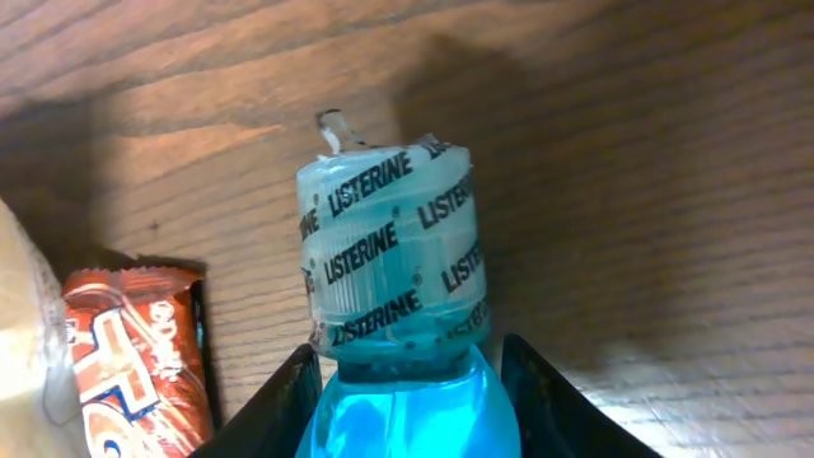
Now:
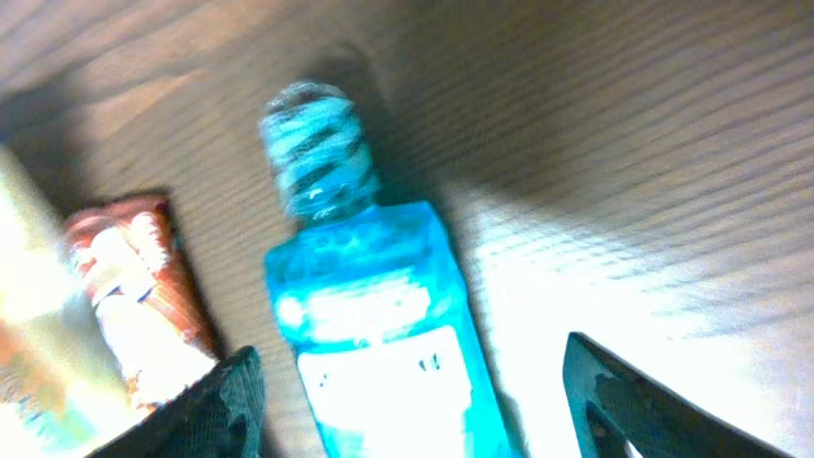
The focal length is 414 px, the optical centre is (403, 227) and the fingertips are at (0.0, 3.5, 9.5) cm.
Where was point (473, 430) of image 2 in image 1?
out of view
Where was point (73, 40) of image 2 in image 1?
[127, 54]
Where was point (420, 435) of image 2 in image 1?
out of view
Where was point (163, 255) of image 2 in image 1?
[175, 362]
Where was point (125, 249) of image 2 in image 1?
[131, 346]
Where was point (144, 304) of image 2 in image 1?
[136, 425]
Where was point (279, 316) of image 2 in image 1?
out of view
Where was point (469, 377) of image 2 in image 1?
out of view
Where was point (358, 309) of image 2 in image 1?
out of view
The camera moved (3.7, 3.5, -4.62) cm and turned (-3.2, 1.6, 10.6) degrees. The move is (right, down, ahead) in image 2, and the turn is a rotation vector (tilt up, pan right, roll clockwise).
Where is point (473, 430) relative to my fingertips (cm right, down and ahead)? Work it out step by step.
Same point in image 1: out of view, so can't triangulate
Depth by eye ≈ 13.2 cm
Right of the camera = (x − centre x) × depth / focal length = (473 − 403) × 13.2 / 414 = 2.2 cm
Down from the camera = (y − centre y) × depth / focal length = (430 − 227) × 13.2 / 414 = 6.5 cm
Offset = (right, down, depth) − fingertips = (2.2, 6.5, 13.2) − (0.0, 3.5, 9.5) = (2.2, 3.0, 3.7) cm
If I closed now, would that point be between the fingertips? no
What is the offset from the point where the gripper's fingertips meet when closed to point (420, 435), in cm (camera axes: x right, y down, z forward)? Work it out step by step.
Same point in image 1: out of view, so can't triangulate
Depth by eye ≈ 12.8 cm
Right of the camera = (x − centre x) × depth / focal length = (420 − 403) × 12.8 / 414 = 0.5 cm
Down from the camera = (y − centre y) × depth / focal length = (435 − 227) × 12.8 / 414 = 6.4 cm
Offset = (right, down, depth) − fingertips = (0.5, 6.4, 12.8) − (0.0, 3.5, 9.5) = (0.5, 2.9, 3.3) cm
If I closed now, would that point be between the fingertips? no
